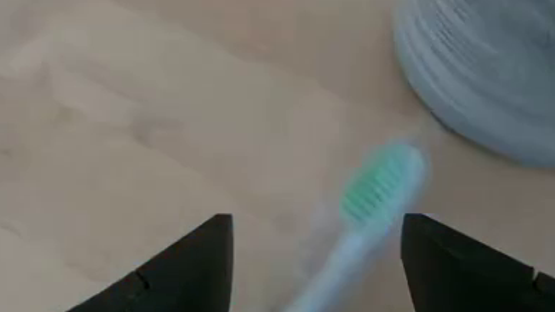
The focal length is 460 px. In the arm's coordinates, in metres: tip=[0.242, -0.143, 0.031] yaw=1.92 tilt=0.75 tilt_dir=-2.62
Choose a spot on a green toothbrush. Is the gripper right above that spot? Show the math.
Green toothbrush: pixel (364, 215)
Going straight down, the gripper lands at: (326, 260)
Gap right in the image: about 0.012 m
Gap up in the image: about 0.014 m
Image right, in the arm's axes = (cos(yaw), sin(yaw)) = (cos(1.92), sin(1.92)) = (-0.342, 0.940)
Image up, in the arm's axes = (-sin(yaw), cos(yaw)) = (-0.940, -0.342)
Move = gap right * image right + gap up * image up = 0.012 * (-0.342, 0.940) + 0.014 * (-0.940, -0.342) = (-0.017, 0.006) m
Goal = tip + move = (0.242, -0.143) + (-0.017, 0.006) = (0.225, -0.137) m
Length of the move = sqrt((-0.017)^2 + 0.006^2) = 0.018 m
Lined up (within 0.02 m)? 0.018 < 0.02, so yes
